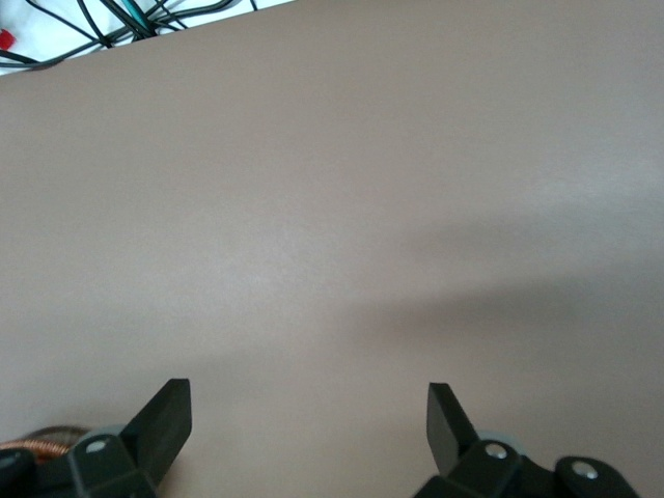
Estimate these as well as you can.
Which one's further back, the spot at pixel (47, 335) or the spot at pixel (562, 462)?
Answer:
spot at pixel (47, 335)
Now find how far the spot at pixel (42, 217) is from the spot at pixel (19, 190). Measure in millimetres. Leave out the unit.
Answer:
39
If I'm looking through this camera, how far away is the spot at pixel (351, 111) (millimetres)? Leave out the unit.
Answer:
378
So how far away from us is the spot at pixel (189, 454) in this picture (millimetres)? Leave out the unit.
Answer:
398
